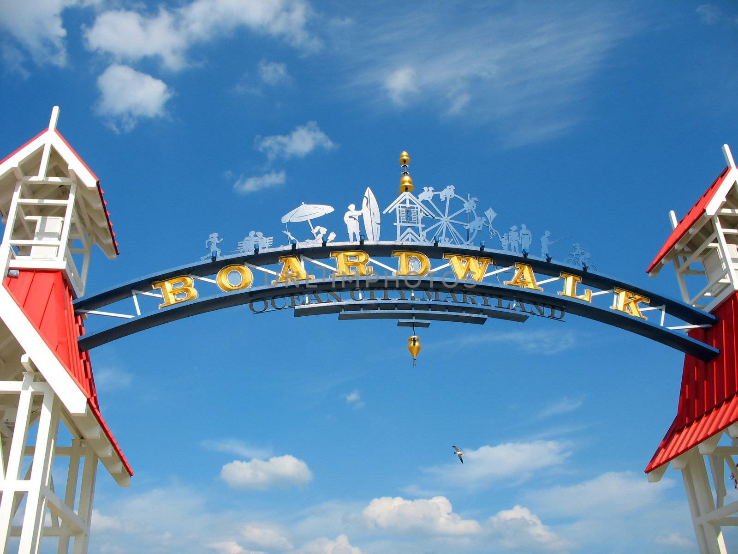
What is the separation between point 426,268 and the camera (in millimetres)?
15953

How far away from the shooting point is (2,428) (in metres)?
13.8

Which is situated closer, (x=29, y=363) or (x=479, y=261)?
(x=29, y=363)

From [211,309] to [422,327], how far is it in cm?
429

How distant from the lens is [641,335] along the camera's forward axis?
16.5 metres

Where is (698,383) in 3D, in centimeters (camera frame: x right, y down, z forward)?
(691, 223, 1612)

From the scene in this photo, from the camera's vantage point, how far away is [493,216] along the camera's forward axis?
16.7 meters

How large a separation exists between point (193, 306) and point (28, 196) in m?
3.72

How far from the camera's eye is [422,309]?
1558 centimetres

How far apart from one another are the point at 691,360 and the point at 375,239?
746cm

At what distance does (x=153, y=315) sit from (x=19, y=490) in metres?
4.32

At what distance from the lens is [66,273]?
1409 centimetres

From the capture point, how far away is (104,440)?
523 inches

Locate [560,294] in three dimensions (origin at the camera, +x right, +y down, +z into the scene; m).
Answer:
(3.99, 0.36, 16.02)

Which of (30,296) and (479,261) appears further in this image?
(479,261)

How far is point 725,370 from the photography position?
15.2 metres

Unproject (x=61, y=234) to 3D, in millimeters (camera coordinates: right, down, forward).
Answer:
(-5684, -788, 14180)

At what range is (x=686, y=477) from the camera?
1570cm

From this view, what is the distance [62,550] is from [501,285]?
9.50 metres

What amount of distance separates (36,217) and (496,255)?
9078 mm

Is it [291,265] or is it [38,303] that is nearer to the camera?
[38,303]
